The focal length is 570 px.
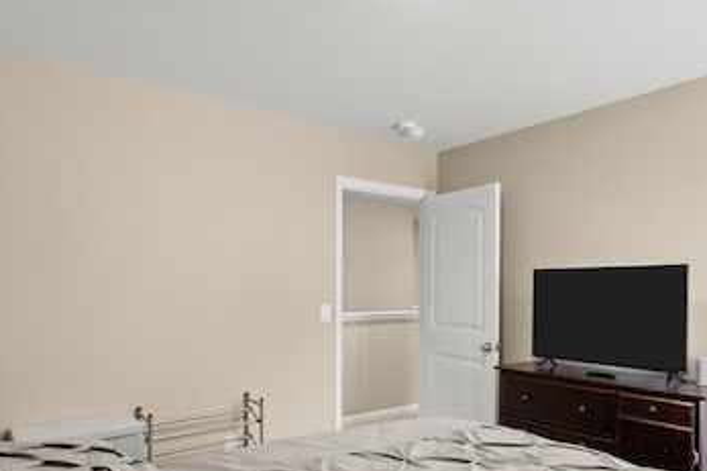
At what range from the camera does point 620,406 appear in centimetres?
276

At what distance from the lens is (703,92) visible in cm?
300

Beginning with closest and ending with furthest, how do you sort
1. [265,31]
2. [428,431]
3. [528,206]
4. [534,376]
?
[428,431], [265,31], [534,376], [528,206]

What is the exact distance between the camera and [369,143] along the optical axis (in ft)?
14.5

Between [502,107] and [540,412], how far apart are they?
193cm

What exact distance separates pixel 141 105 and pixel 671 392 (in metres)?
3.26

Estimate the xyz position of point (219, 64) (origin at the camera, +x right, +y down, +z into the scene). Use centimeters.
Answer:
(-68, -88, 316)

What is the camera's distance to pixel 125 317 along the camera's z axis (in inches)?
131

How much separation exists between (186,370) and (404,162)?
2.27 meters

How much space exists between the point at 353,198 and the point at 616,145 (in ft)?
9.10

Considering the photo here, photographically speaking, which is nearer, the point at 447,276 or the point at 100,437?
the point at 100,437

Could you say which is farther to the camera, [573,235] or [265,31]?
[573,235]

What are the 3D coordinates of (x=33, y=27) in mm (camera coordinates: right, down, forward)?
(-1407, -914, 2828)

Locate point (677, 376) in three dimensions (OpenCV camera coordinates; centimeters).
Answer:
(178, 77, 286)

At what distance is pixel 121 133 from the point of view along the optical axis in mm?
3413

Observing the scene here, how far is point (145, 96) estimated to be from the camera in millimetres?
3499

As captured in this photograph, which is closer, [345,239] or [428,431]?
[428,431]

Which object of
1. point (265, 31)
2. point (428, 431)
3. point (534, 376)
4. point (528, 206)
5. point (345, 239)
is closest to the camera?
point (428, 431)

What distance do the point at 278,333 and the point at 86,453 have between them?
2.36 m

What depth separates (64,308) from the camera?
316 cm

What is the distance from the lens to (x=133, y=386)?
330 centimetres

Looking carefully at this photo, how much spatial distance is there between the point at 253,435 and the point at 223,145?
186 centimetres

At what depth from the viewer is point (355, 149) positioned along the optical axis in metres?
4.32
